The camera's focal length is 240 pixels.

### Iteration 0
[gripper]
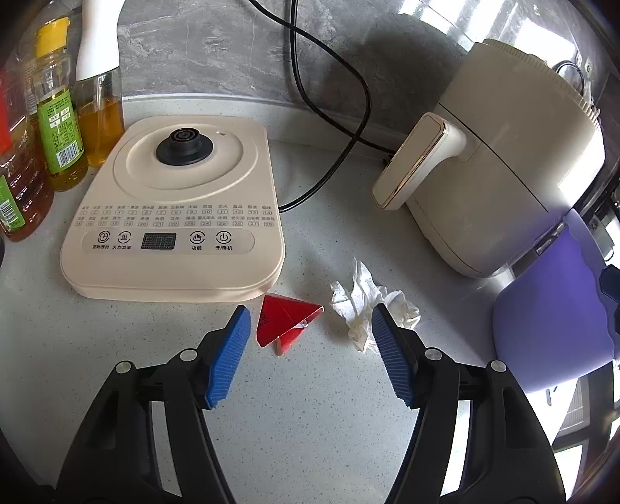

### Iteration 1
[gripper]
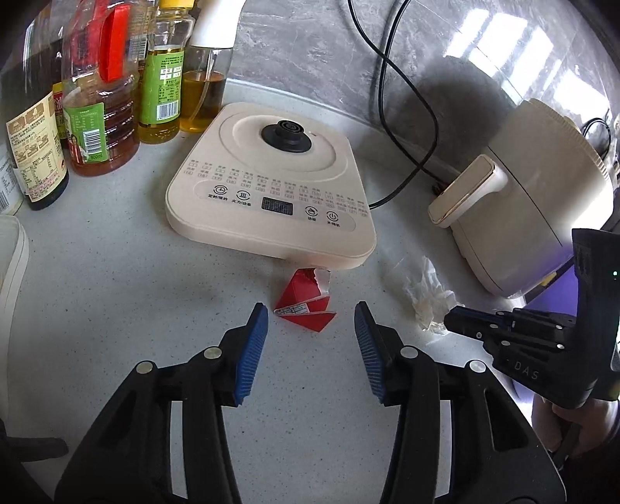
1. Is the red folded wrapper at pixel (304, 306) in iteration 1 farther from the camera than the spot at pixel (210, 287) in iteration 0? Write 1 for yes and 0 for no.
1
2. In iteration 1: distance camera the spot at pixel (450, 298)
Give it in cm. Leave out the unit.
19.0
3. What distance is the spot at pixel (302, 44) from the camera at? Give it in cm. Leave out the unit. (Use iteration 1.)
22.0
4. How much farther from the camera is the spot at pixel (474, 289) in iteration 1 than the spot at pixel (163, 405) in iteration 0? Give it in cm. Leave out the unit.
16.3
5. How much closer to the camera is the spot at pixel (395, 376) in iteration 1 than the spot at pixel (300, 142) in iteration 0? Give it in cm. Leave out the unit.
23.2
